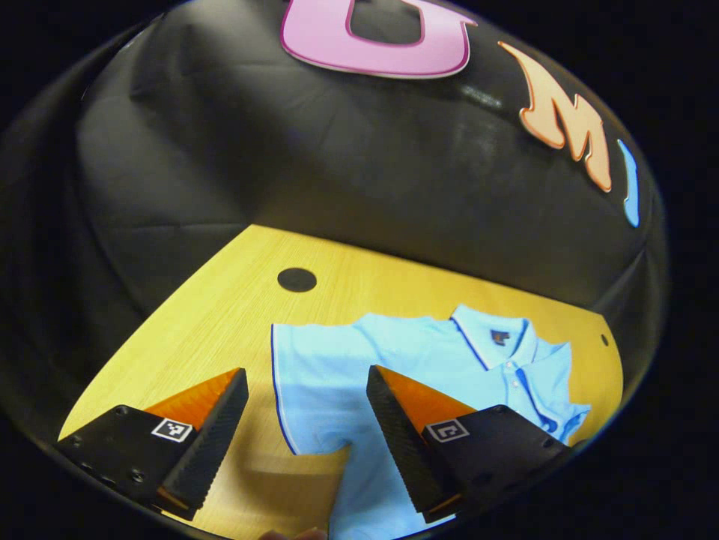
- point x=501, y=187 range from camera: 0.317 m
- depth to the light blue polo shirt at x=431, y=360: 0.252 m
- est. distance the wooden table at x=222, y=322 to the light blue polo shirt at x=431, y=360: 0.237 m
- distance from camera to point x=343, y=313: 0.273 m
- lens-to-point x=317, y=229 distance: 0.405 m
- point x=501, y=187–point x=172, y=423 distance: 0.457 m
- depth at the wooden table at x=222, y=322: 0.213 m
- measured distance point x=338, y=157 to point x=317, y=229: 0.147 m
